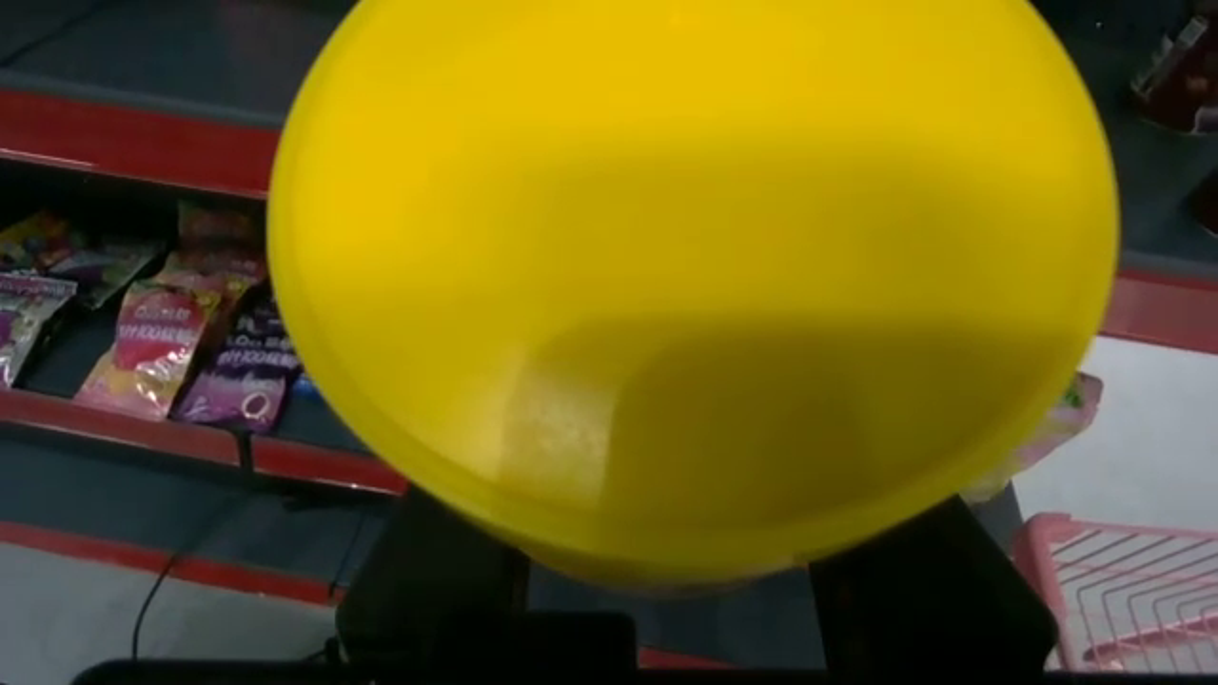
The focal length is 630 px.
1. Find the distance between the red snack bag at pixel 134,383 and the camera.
Approximately 0.716 m.
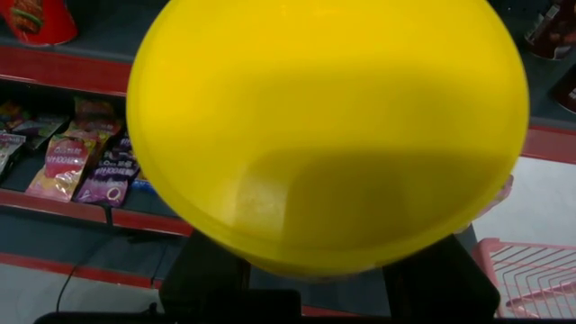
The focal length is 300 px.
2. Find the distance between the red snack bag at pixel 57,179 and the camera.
Approximately 0.709 m.
